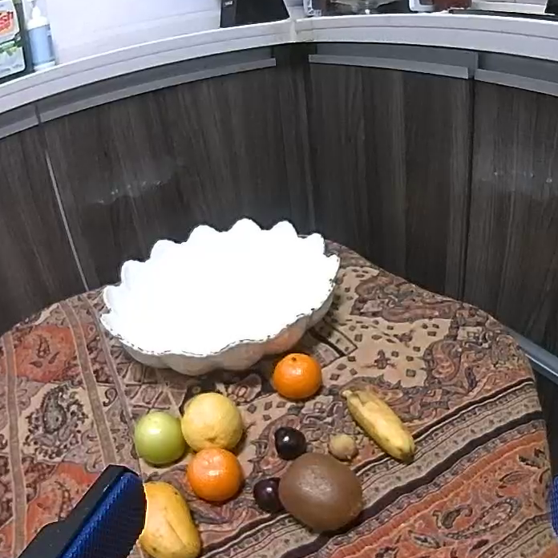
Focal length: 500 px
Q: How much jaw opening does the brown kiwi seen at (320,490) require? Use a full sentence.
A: The brown kiwi seen at (320,490) measures 6.4 centimetres across.
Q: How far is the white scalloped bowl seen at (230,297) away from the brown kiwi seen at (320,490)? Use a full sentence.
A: distance from the white scalloped bowl seen at (230,297) to the brown kiwi seen at (320,490) is roughly 34.9 centimetres
